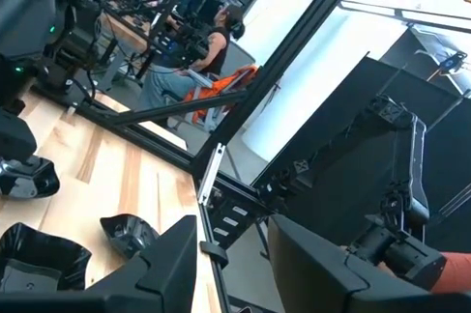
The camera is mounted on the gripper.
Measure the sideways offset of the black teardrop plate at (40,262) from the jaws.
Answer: Left: 7.3 in
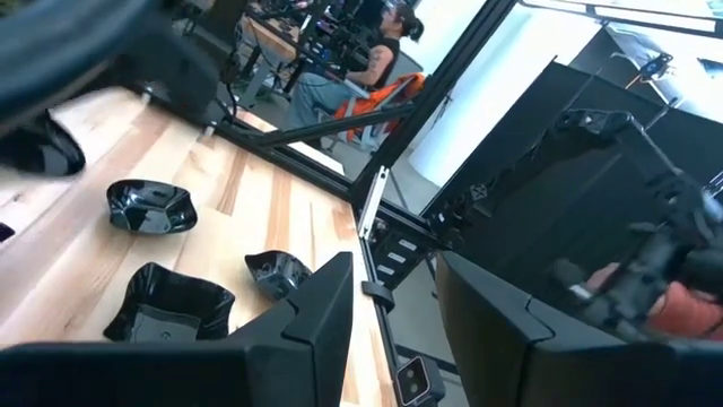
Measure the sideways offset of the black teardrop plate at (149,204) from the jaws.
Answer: Left: 9.5 in
